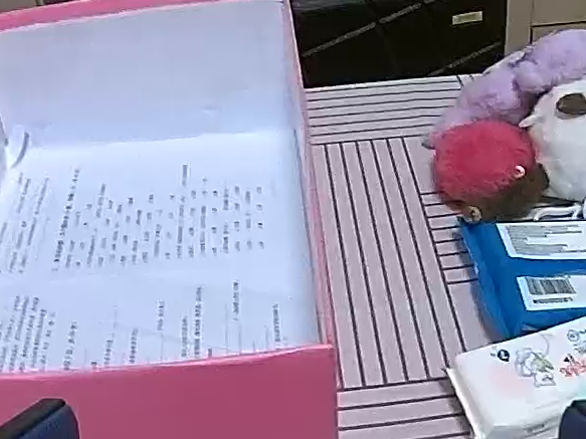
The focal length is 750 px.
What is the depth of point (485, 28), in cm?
103.3
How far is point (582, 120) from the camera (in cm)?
39.7
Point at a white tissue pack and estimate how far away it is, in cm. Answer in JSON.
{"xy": [513, 389], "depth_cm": 30.8}
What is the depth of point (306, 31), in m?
0.985
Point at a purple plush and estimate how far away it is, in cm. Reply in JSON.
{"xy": [507, 89], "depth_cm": 44.3}
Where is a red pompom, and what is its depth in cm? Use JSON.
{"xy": [479, 157], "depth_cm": 40.9}
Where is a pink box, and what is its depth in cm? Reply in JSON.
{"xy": [88, 198], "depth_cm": 45.3}
